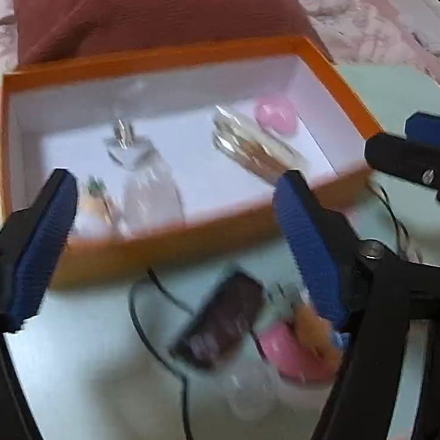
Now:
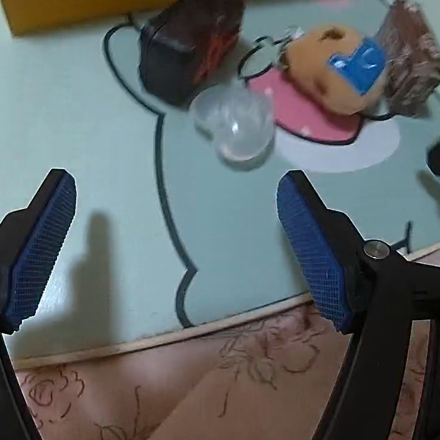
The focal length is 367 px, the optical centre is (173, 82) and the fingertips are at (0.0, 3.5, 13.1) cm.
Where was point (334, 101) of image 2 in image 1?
[329, 364]
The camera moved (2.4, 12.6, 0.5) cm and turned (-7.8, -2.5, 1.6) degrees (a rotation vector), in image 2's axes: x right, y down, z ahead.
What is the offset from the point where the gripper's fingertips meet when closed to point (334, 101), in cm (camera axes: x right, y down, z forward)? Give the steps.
In image 1: (329, 364)
Lens distortion: too large to triangulate
Depth ≈ 15.9 cm
Right of the camera ≈ 7.5 cm
Down from the camera ≈ 0.9 cm
Offset = (right, down, depth) - fingertips = (7.5, 0.9, 15.9) - (0.0, 3.5, 13.1) = (7.5, -2.6, 2.8) cm
Between the fingers? no
